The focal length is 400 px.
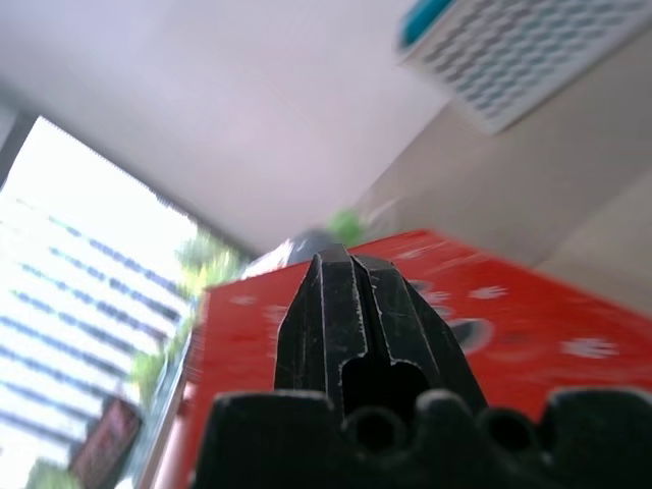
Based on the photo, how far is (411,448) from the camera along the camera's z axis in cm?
5.3

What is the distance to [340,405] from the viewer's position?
61 millimetres

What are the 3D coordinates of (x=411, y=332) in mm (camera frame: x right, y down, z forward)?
(15, 14, 66)

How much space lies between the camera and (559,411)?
0.055 meters

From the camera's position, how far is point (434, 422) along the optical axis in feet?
0.183

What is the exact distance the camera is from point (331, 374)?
0.195ft

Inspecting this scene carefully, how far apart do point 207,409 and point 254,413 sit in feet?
0.336

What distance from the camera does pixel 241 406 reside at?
0.181ft

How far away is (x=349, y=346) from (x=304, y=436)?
0.051ft

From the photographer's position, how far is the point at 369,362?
6.2 cm

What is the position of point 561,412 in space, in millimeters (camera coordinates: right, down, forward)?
(33, 23, 54)

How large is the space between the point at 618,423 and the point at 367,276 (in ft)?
0.143

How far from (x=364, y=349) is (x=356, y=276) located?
0.063ft

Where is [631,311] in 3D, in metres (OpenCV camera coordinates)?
(0.115, 0.025, 0.149)

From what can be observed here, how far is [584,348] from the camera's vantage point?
141 millimetres

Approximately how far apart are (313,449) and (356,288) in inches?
1.20

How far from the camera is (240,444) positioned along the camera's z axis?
50 mm
